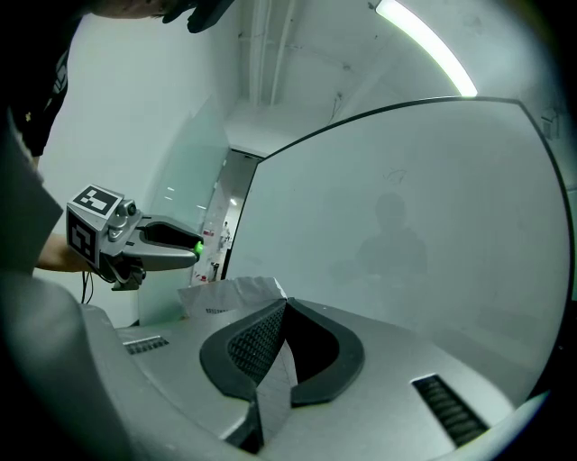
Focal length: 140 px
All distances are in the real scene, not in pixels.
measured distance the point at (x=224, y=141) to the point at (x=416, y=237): 2.041 m.
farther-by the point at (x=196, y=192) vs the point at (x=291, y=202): 0.829 m.
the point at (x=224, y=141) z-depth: 1.500 m.
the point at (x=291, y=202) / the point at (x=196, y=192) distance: 1.338 m.
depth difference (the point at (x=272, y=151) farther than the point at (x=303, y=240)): 1.438 m.
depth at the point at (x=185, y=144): 0.941 m.
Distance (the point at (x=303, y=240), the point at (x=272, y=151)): 1.870 m.
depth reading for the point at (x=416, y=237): 0.191 m.
